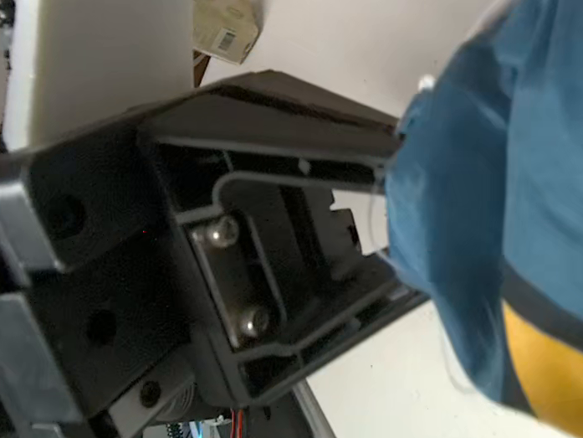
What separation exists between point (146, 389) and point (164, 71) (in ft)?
0.23

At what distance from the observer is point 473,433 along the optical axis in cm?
25.7

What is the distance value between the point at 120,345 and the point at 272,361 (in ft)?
0.10

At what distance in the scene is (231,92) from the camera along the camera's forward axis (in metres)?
0.14

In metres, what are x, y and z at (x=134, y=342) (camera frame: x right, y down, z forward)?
(-0.031, 0.024, 0.135)

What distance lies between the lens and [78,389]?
0.13 meters

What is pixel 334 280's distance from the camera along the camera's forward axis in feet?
0.48

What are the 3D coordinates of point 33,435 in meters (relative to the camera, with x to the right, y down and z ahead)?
(-0.049, 0.040, 0.135)

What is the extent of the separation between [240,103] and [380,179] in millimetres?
39

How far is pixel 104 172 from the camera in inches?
4.81

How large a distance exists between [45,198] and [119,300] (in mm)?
26

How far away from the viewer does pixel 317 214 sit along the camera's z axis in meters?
0.14

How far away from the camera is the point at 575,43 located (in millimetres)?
67

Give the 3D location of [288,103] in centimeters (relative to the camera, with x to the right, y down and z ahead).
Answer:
(0.1, -2.6, 13.7)

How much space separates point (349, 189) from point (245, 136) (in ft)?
0.08

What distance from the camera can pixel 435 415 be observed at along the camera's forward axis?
279mm

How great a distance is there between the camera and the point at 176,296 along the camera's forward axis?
14.1 cm
